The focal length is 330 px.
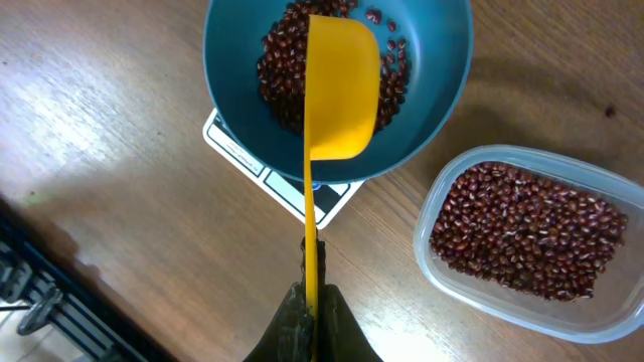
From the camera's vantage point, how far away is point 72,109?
36.1cm

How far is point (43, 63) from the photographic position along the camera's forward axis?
0.358 metres

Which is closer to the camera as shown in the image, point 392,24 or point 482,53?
point 392,24

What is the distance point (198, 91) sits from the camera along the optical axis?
0.328 m

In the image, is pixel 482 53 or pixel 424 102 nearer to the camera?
pixel 424 102

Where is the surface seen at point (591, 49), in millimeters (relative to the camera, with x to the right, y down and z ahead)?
(218, -105, 259)

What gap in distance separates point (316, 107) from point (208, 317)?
1.102 feet

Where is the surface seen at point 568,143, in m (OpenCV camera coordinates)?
(0.210, -0.032, 0.273)

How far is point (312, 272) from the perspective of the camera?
0.278 feet

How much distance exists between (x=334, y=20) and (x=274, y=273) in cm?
27.5

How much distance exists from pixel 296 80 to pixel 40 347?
480 millimetres

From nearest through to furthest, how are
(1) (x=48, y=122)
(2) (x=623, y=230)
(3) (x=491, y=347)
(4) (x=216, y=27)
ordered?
(4) (x=216, y=27) < (2) (x=623, y=230) < (3) (x=491, y=347) < (1) (x=48, y=122)

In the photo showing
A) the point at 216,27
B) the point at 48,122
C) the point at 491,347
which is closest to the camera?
the point at 216,27

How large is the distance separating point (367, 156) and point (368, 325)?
194 millimetres

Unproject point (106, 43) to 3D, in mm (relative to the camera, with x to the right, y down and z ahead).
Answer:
(-223, -144, 339)

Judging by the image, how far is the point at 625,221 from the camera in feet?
0.778

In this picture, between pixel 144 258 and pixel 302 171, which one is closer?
pixel 302 171

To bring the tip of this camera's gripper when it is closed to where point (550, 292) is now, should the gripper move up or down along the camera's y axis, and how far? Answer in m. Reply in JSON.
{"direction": "down", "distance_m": 0.055}

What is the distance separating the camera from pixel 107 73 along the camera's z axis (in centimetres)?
34.5

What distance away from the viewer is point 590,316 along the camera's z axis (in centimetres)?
23.8

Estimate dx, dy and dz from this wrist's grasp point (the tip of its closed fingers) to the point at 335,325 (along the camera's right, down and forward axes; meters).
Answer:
(0.004, -0.005, -0.028)

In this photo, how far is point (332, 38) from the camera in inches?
4.96

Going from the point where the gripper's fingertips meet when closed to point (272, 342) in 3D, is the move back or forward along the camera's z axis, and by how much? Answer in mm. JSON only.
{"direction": "back", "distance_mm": 34}

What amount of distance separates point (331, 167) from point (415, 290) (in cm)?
16.8

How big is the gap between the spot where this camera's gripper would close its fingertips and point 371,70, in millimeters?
86

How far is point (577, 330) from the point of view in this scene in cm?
23.1

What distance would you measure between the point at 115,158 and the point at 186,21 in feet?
0.554
